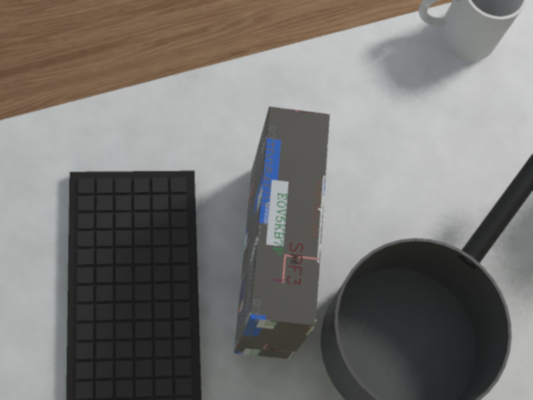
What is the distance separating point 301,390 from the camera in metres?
0.964

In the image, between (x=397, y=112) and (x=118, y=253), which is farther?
(x=397, y=112)

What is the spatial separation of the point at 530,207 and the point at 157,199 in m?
0.408

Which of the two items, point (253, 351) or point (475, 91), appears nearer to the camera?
point (253, 351)

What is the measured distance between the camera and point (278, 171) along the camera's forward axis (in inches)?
33.97

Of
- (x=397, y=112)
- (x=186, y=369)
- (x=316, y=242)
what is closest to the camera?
(x=316, y=242)

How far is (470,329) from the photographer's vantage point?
1.000 m

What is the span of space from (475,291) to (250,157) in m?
0.276

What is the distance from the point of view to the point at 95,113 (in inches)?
40.81

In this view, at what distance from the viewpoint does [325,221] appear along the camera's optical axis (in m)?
1.026

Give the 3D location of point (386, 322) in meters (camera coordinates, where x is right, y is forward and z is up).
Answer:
(0.123, 0.993, -0.126)

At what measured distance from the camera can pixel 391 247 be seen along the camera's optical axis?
931mm

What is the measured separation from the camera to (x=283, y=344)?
2.968ft

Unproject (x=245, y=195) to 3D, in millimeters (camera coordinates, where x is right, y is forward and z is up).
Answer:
(-23, 1025, 5)

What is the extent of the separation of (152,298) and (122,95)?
0.764ft

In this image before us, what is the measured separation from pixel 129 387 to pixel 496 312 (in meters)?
0.364

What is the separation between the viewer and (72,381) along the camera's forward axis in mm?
928

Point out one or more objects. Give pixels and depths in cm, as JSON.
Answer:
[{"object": "box", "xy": [283, 234], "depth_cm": 84.4}]
